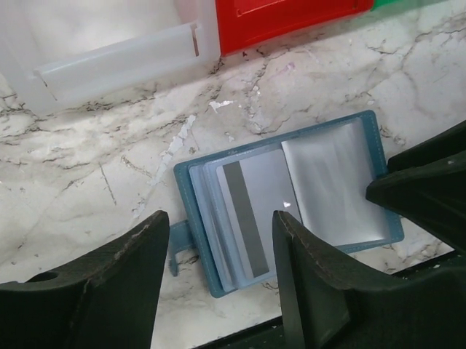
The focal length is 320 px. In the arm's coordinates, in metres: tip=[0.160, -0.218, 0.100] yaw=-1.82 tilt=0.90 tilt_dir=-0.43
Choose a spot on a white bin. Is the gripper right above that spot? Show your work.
White bin: at (53, 32)
Going straight down, the gripper lands at: (201, 204)
Error right in the picture ≈ -0.099 m
Error up in the picture ≈ 0.118 m
Picture right, in the arm's axes = (cos(yaw), sin(yaw)) = (cos(-1.82), sin(-1.82)) = (-0.247, -0.969)
Picture up, in the arm's axes = (-sin(yaw), cos(yaw)) = (0.969, -0.247)
Move = error right × picture right + error up × picture up = -0.099 × (-0.247, -0.969) + 0.118 × (0.969, -0.247) = (0.139, 0.067) m
Target = tip + move = (0.160, -0.218) + (0.139, 0.067) = (0.299, -0.151) m
Length of the move = √(0.139² + 0.067²) = 0.154 m
Lined up (within 0.02 m)? 0.154 ≥ 0.02, so no
